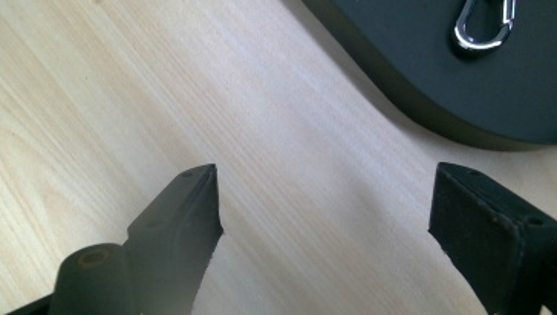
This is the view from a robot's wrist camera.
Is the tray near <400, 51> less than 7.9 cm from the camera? No.
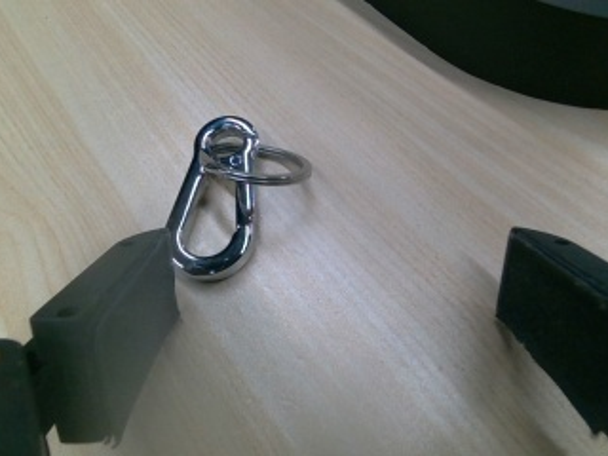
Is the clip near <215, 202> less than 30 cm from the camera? Yes.
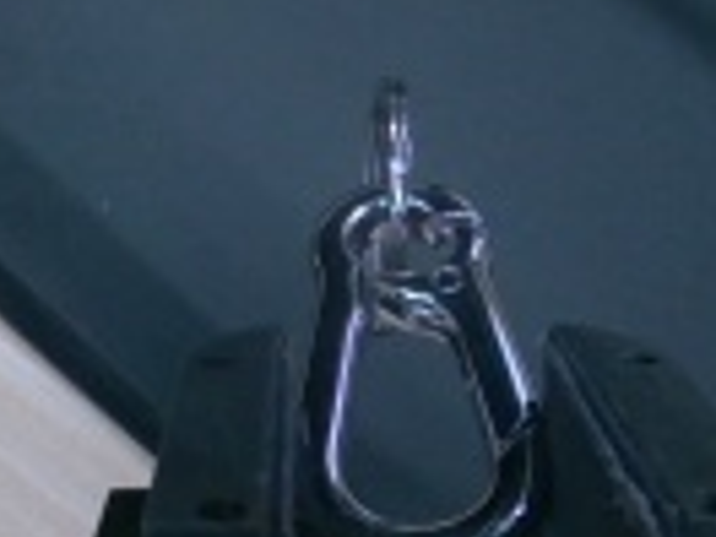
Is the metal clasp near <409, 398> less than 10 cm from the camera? No.
